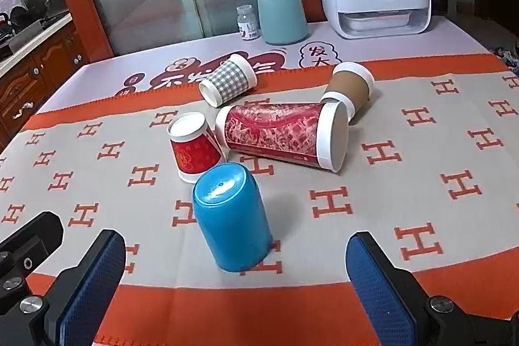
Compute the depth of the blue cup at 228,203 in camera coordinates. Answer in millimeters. Somewhere near 288 millimeters.
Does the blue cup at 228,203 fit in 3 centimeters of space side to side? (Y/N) N
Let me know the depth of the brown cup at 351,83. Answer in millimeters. Approximately 470 millimeters.
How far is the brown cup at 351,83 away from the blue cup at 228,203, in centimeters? approx 29.4 centimeters
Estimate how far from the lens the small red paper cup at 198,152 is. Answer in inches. It's 17.1 inches away.
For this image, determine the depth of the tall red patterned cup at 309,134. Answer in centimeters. Depth: 38.5 centimeters.
